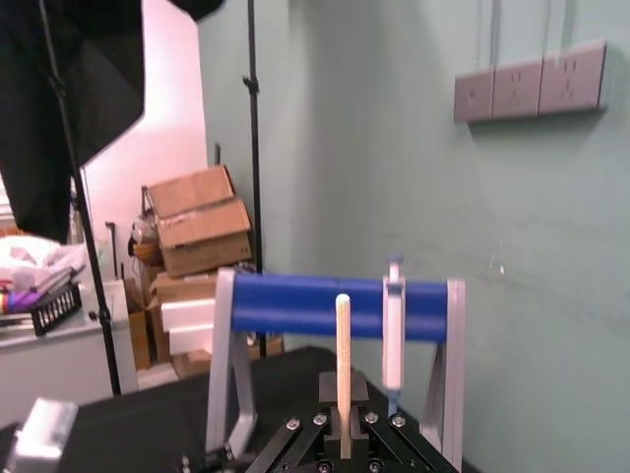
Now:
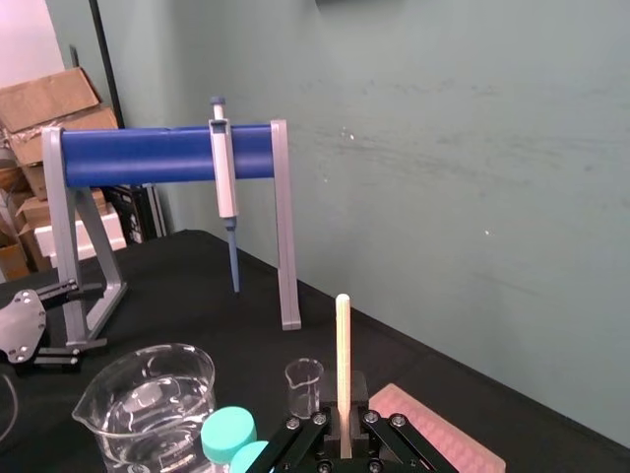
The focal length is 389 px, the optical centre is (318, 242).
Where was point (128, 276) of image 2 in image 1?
[257, 402]
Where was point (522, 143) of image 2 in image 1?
out of view
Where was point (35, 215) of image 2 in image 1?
[165, 292]
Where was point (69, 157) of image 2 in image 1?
[238, 301]
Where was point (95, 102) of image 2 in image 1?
[231, 195]
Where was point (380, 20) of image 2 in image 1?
[550, 157]
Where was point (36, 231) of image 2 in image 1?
[163, 306]
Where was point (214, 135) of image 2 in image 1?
[389, 298]
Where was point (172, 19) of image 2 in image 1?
[313, 131]
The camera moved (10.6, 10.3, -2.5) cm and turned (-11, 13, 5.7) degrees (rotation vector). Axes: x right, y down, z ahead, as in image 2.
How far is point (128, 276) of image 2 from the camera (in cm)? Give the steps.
Match in image 1: (257, 402)
Lens distortion: small
With the camera's turn undone = (257, 402) rotated by (11, -13, -5.7) degrees = (181, 336)
Shift in y = 336 - 276 = 60 px
Pixels from centre = 336 - 242 = 94 px
Depth = (focal length * move down - pixels from centre * move ahead) / shift = (389 * 10.3 - 94 * (-2.5)) / 60 = (4006.7 - (-235)) / 60 = 4241.7 / 60 = 70.7 cm
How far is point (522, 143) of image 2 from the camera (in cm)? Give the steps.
Match in image 1: out of view, so can't triangulate
Depth ~ 60.2 cm
